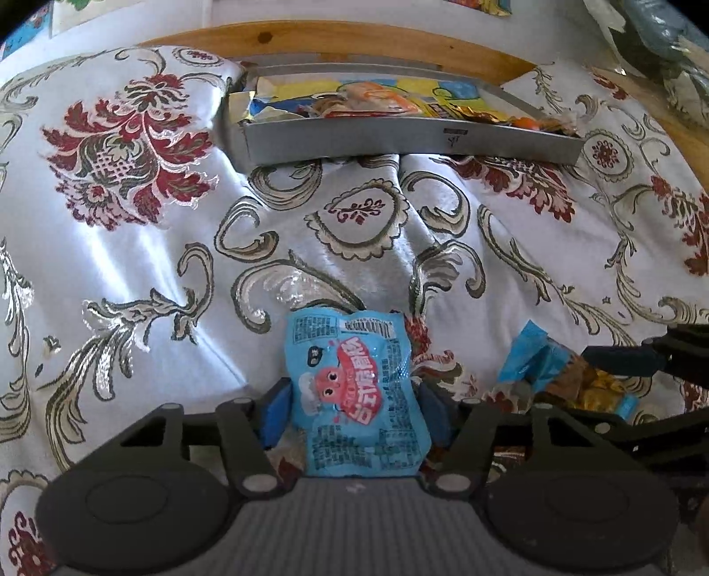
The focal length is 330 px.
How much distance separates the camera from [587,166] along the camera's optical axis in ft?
0.962

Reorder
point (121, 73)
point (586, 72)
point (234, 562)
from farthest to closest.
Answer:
1. point (586, 72)
2. point (121, 73)
3. point (234, 562)

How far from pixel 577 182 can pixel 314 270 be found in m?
0.298

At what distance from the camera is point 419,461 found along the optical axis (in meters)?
0.121

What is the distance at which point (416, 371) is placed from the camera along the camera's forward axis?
165 millimetres

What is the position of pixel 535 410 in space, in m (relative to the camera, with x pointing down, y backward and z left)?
(0.032, -0.089, -0.056)

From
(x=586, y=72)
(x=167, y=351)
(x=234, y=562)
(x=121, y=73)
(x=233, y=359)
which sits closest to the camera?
(x=234, y=562)

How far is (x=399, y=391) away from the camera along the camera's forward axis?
0.139 meters

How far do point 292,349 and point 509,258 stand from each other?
0.153 meters

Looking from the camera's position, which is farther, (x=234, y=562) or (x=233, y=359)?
(x=233, y=359)

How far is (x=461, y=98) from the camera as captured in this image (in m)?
0.399

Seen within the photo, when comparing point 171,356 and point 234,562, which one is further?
point 171,356

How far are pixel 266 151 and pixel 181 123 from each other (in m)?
0.078

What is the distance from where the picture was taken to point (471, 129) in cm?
23.6

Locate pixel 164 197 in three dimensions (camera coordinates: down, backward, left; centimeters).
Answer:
(-7.8, -19.4, 13.6)

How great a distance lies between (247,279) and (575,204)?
0.877 feet

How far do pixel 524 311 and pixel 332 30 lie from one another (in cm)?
44.3

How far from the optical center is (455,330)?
0.182 meters

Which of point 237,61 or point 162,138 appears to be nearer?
point 162,138

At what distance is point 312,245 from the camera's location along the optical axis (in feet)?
0.602

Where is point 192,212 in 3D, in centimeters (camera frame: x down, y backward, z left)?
(-6.6, -20.0, 11.5)

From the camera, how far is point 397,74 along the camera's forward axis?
0.395 meters

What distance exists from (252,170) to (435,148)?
152 millimetres
